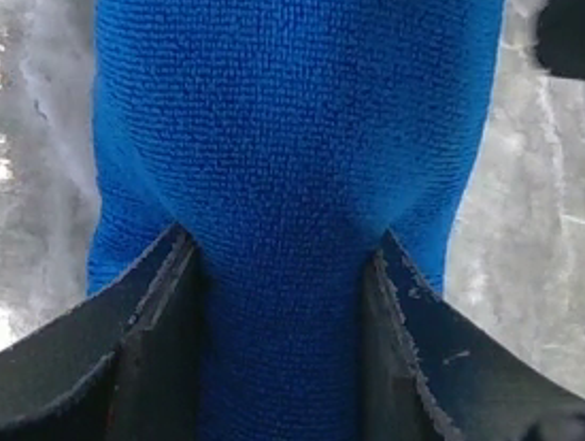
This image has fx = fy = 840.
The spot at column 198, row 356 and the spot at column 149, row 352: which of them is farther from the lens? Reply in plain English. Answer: The spot at column 198, row 356 is the more distant one.
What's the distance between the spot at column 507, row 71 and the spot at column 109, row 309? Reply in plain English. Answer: About 4.5 in.
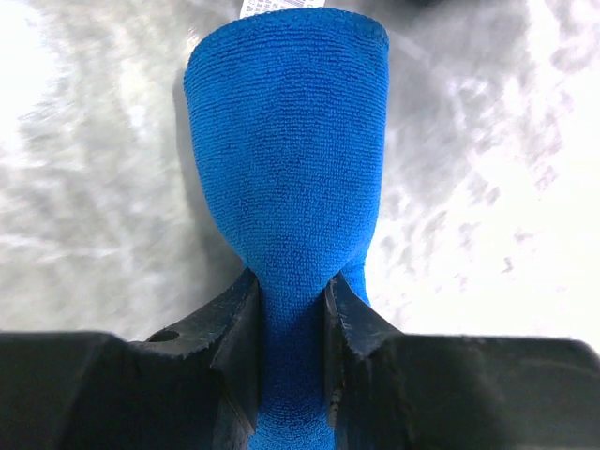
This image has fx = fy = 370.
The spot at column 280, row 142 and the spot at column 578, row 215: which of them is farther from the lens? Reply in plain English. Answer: The spot at column 578, row 215 is the more distant one.
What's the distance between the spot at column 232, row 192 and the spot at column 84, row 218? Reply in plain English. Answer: About 2.6 in.
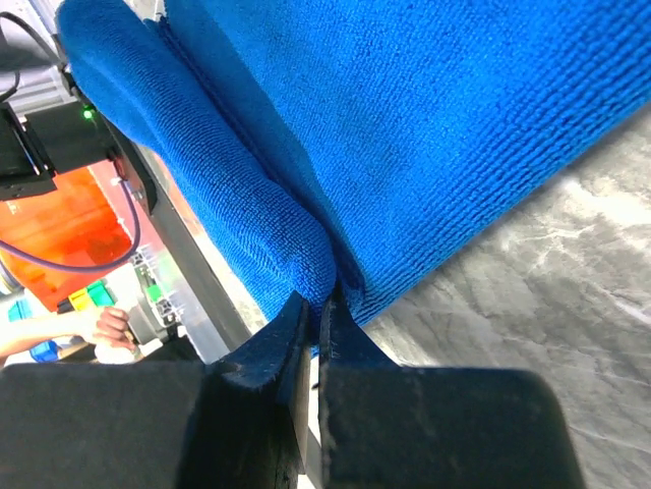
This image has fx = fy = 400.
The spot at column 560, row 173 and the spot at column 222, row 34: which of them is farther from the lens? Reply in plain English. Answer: The spot at column 222, row 34 is the more distant one.
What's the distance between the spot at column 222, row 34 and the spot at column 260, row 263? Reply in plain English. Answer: About 3.1 in.
